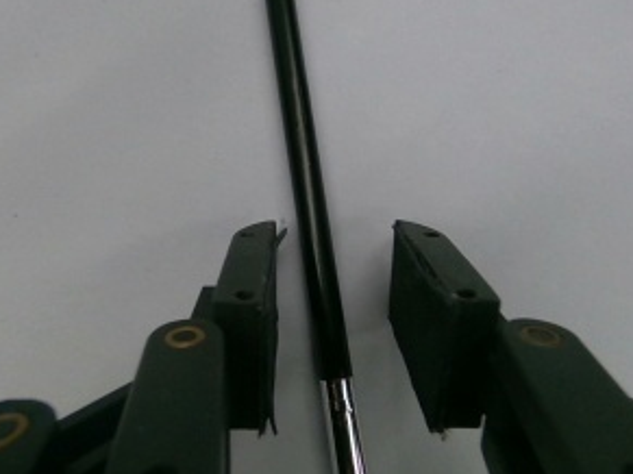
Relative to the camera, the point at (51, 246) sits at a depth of 0.11 meters.
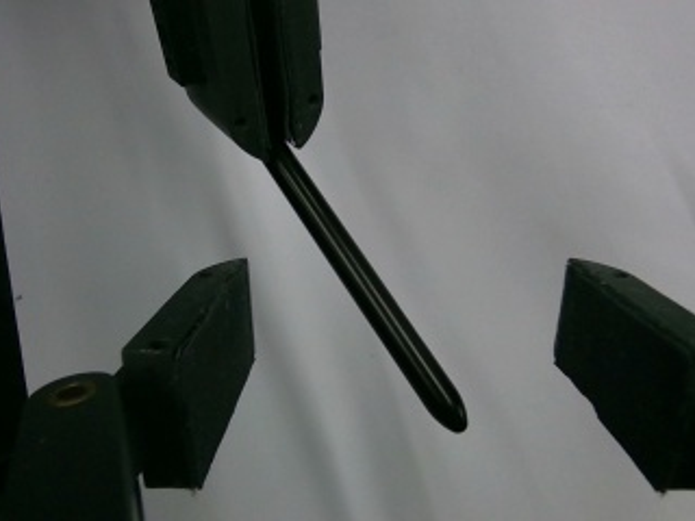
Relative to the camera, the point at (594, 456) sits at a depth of 0.18 meters.
